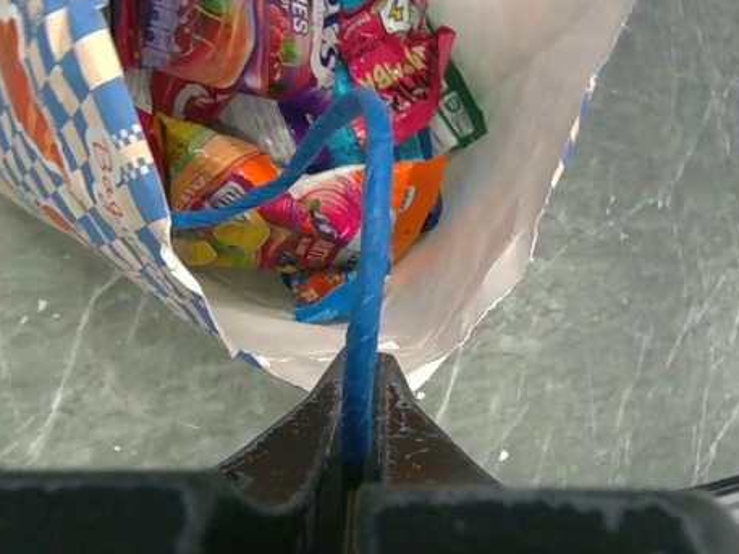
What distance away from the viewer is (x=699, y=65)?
73.4cm

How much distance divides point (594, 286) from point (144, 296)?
0.426m

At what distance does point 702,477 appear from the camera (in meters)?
0.700

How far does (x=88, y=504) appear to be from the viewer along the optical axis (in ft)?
0.115

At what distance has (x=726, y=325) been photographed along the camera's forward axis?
2.414 ft

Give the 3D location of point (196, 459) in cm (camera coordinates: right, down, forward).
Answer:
(-11.8, 12.5, 43.5)

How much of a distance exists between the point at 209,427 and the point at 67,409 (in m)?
0.091

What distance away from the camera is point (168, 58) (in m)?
0.291

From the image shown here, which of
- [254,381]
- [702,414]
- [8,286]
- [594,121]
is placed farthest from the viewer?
[702,414]

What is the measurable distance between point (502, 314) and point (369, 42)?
0.300 m

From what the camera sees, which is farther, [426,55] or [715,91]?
[715,91]

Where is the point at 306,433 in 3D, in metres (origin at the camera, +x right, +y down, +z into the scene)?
(-0.009, 0.024, 0.095)

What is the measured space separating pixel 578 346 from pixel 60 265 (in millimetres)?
457

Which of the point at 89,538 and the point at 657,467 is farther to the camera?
the point at 657,467

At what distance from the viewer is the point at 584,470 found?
610 mm

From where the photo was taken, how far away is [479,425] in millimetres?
551

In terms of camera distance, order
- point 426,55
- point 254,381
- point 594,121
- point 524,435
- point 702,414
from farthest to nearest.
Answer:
point 702,414 → point 594,121 → point 524,435 → point 254,381 → point 426,55

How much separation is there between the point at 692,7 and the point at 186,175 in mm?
690

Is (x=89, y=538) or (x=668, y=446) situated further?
(x=668, y=446)

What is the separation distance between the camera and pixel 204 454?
17.25 inches

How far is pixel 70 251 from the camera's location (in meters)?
0.405

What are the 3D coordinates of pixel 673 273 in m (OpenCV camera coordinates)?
(0.340, -0.004, 0.691)

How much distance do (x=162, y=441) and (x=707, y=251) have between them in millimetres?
627
